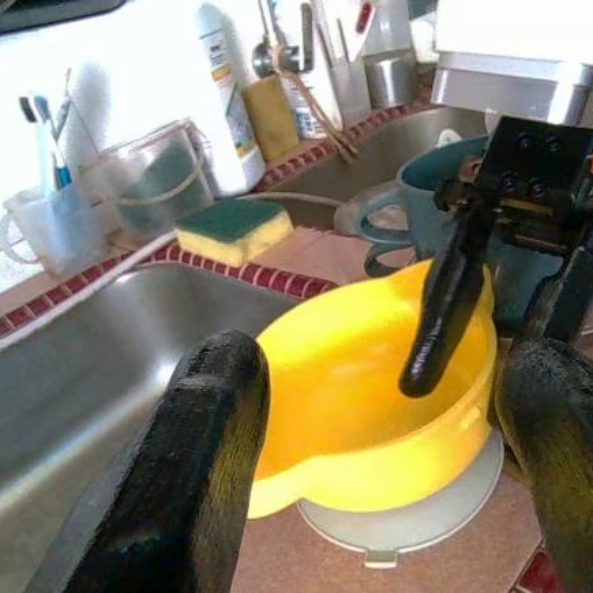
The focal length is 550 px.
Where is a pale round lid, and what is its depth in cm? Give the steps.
Pixel: (381, 524)
Endpoints: (328, 538), (500, 474)
Size in pixels = √((500 - 328)² + (538 - 474)²) = 184 px
True size ≈ 7.8 cm
Depth = focal length × true size / size in pixels = 550 × 7.8 / 184 = 23.3 cm
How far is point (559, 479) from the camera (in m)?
0.078
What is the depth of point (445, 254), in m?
0.204
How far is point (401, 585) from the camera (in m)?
0.207
